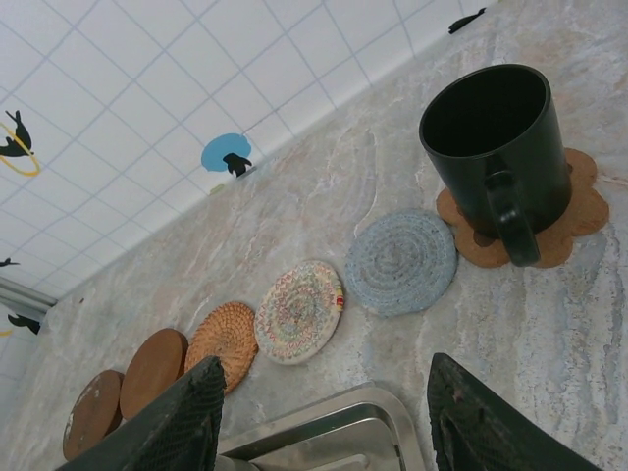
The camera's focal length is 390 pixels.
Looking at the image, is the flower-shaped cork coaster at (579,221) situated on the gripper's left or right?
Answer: Right.
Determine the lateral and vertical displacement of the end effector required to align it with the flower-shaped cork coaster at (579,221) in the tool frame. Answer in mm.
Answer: 179 mm to the right / 35 mm down.
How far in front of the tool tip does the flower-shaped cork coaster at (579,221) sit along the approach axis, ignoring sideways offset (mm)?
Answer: 177 mm.
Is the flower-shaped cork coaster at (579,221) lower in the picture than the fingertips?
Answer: No.
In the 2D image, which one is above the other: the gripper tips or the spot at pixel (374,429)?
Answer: The gripper tips.
